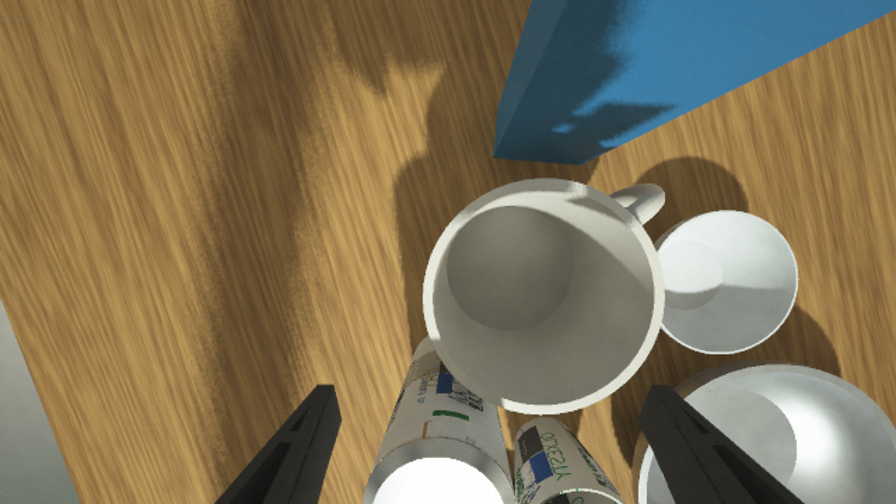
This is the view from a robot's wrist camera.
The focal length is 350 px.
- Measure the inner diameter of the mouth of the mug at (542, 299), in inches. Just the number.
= 3.5
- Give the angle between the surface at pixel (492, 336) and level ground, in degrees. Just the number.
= 88
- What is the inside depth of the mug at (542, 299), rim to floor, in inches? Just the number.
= 3.8
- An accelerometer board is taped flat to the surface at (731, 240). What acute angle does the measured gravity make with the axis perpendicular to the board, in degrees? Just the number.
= 53
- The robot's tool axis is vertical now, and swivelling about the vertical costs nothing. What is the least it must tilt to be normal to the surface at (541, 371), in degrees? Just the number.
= 89
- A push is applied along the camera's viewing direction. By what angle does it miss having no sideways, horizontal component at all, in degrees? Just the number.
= 5
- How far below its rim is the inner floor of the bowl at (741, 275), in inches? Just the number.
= 1.3
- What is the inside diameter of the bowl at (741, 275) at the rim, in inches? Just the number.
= 3.1
